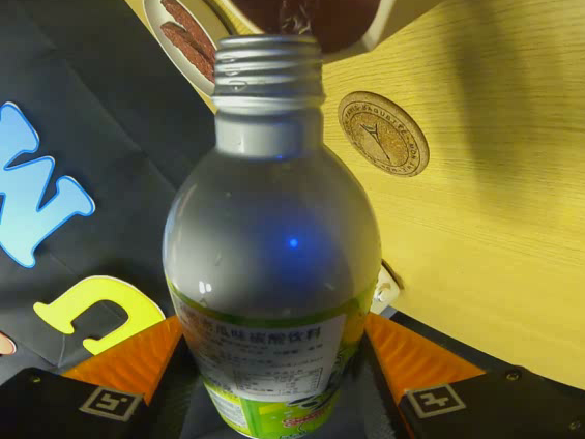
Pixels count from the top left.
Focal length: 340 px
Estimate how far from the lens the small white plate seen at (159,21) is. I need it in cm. 34.2
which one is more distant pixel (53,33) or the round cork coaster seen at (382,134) pixel (53,33)
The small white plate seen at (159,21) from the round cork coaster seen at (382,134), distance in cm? 32.8
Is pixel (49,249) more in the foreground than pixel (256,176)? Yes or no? no
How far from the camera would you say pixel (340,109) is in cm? 30.7
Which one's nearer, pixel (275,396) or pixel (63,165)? pixel (275,396)
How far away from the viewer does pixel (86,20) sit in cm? 52.1
